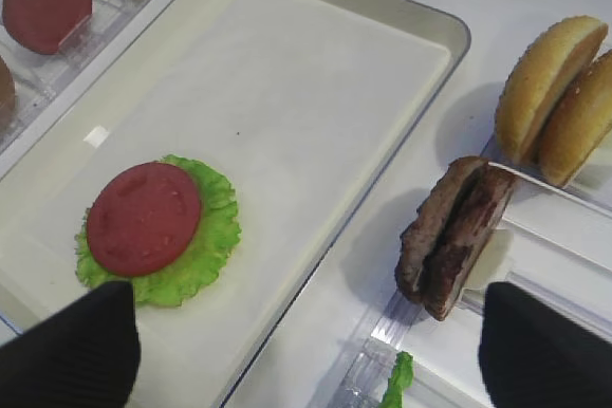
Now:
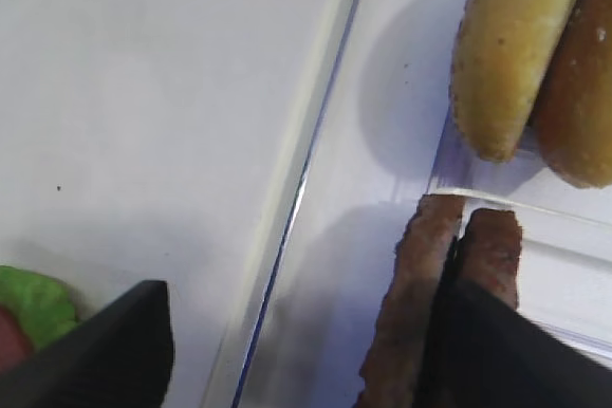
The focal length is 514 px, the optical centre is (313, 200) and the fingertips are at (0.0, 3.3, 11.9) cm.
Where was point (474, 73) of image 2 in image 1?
[510, 95]
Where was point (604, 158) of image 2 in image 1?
[567, 149]
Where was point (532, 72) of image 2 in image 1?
[538, 96]
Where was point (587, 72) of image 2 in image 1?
[567, 108]
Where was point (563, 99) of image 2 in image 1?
[554, 124]
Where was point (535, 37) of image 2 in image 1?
[543, 78]
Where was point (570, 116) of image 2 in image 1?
[555, 131]
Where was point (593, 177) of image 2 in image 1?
[561, 163]
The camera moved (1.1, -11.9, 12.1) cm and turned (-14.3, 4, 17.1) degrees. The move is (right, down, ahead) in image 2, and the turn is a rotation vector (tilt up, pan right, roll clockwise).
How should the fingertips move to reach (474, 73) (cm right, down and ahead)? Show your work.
In image 1: (510, 95)
Lens distortion: small
Without the rotation = (510, 95) rotated by (14.3, -4, -17.1) degrees = (426, -98)
Parallax in y = -98 - 73 = -171 px
Pixels from centre = -98 - 200 = -298 px
Depth = (focal length * move down - pixels from centre * move ahead) / parallax = (514 * (-11.9) - (-298) * 12.1) / (-171) = (-6116.6 - (-3605.8)) / (-171) = -2510.8 / (-171) = 14.7 cm
Right of the camera = (x - centre x) * depth / focal length = (474 - 313) * 14.7 / 514 = 4.6 cm
Down from the camera = (y - centre y) * depth / focal length = (73 - 200) * 14.7 / 514 = -3.6 cm
From the fingertips = (right, down, depth) - fingertips = (4.6, -3.6, 14.7) - (0.0, 3.3, 11.9) = (4.6, -6.9, 2.8) cm
Between the fingers? no
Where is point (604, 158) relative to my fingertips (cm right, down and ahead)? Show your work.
In image 1: (567, 149)
Lens distortion: small
Without the rotation = (567, 149) rotated by (14.3, -4, -17.1) degrees = (495, -54)
Parallax in y = -54 - 158 = -212 px
Pixels from centre = -54 - 200 = -254 px
Depth = (focal length * move down - pixels from centre * move ahead) / parallax = (514 * (-11.9) - (-254) * 12.1) / (-212) = (-6116.6 - (-3073.4)) / (-212) = -3043.2 / (-212) = 14.4 cm
Right of the camera ≈ 8.0 cm
Down from the camera ≈ -1.2 cm
From the fingertips = (right, down, depth) - fingertips = (8.0, -1.2, 14.4) - (0.0, 3.3, 11.9) = (8.0, -4.5, 2.5) cm
Between the fingers? no
